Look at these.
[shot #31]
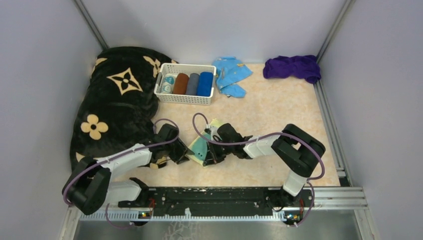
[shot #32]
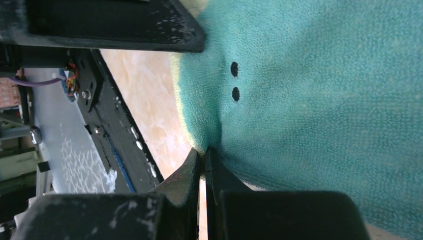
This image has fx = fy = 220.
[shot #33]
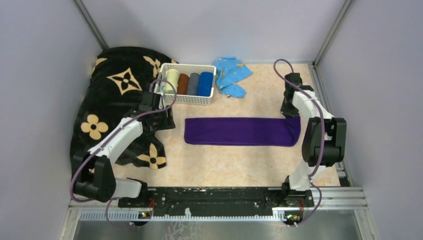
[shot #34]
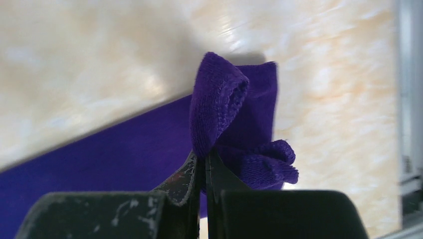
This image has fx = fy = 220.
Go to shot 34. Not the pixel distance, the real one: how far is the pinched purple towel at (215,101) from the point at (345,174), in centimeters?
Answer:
~22.1 centimeters
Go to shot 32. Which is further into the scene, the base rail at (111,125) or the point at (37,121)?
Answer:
The point at (37,121) sits farther back.
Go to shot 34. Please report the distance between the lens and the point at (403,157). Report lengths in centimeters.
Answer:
I'd say 26.3 centimeters.
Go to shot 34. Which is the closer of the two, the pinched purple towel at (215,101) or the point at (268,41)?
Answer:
The pinched purple towel at (215,101), by the look of it.
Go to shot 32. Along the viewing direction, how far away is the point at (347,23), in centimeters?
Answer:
Roughly 8.5 centimeters from the viewpoint.
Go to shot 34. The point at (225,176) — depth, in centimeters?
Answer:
I'd say 9.1 centimeters.
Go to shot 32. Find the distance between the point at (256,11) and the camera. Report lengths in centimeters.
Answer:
Maybe 10.9 centimeters.
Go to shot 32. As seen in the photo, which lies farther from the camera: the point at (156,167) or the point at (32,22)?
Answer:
The point at (156,167) sits farther back.
